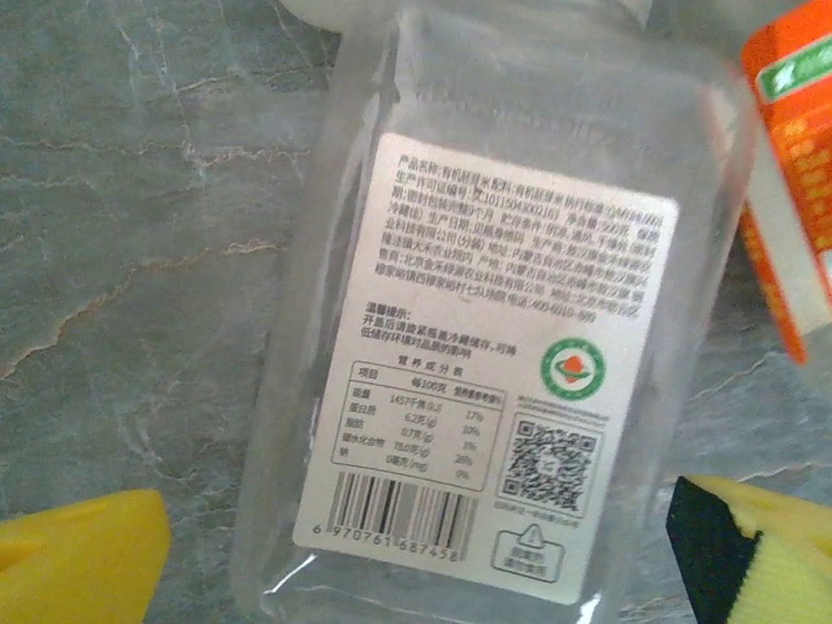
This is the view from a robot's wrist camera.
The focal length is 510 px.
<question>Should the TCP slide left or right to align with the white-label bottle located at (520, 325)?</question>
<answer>Right</answer>
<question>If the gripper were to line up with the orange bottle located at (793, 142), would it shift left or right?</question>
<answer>Right</answer>
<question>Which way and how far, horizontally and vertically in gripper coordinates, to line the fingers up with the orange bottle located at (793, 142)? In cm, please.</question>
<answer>Right: 7.9 centimetres, up: 5.8 centimetres</answer>
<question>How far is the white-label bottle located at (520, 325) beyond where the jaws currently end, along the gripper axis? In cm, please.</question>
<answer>About 4.2 centimetres</answer>
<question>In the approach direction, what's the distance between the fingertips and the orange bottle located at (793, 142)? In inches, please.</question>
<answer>About 1.7 inches</answer>
